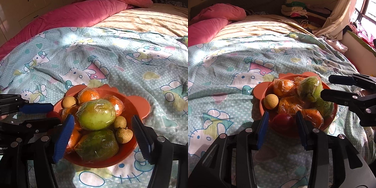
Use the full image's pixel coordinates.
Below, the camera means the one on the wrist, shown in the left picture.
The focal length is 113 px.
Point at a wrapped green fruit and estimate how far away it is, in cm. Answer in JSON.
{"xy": [96, 115], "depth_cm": 12.9}
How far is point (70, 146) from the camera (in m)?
0.127
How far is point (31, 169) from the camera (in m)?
0.130
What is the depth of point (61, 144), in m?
0.079
